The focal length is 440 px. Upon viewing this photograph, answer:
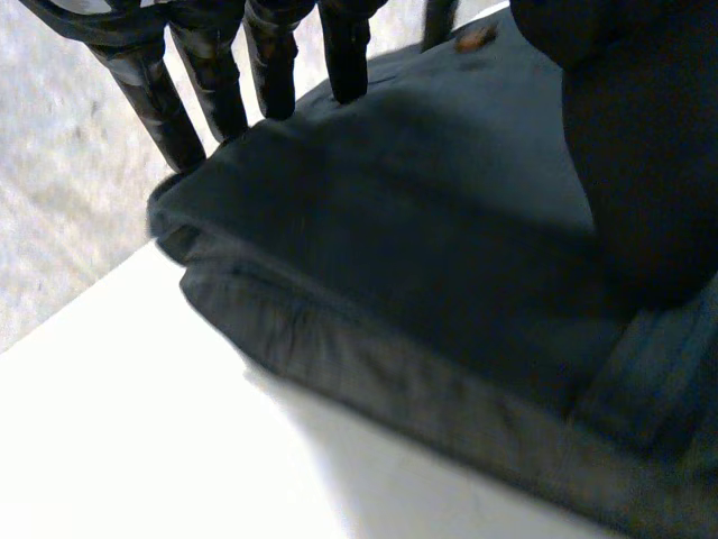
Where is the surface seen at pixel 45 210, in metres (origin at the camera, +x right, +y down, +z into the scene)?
(-0.368, -0.073, 0.511)

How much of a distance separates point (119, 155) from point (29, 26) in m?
0.15

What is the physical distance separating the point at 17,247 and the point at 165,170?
19.2 centimetres

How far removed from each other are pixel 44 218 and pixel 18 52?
18.2 cm

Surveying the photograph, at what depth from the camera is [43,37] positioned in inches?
19.45

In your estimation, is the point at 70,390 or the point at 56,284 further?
the point at 56,284

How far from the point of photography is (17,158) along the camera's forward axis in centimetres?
49.1

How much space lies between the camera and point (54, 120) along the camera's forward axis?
0.51 metres

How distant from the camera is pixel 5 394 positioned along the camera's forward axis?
0.37m

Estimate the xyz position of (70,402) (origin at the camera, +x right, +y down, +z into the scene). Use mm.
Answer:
(-190, 85, 285)

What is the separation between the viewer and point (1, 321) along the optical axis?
1.627ft

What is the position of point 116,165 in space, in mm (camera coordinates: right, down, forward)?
(-308, -136, 552)

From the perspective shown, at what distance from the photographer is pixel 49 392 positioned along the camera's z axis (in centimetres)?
31.9

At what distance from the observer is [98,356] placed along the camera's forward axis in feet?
1.07

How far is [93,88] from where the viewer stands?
20.80 inches

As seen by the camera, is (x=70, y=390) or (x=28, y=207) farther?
(x=28, y=207)

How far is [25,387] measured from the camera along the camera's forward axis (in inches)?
13.97

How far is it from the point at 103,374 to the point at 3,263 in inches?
12.35

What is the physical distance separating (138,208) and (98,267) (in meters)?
0.09
